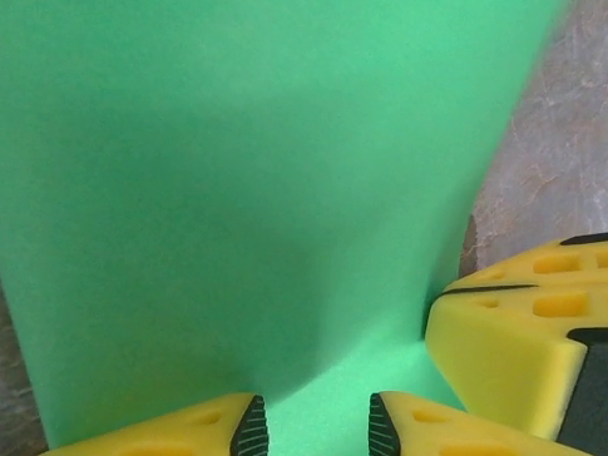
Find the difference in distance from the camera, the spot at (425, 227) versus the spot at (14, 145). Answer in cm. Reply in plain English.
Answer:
Subtracting the depth of the spot at (14, 145) from that of the spot at (425, 227) gives 5.3 centimeters.
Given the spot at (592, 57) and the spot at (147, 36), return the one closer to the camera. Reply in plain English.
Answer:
Between the spot at (592, 57) and the spot at (147, 36), the one closer to the camera is the spot at (147, 36).
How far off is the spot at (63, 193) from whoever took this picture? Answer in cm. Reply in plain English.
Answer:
By my estimate, the spot at (63, 193) is 6.2 centimeters from the camera.
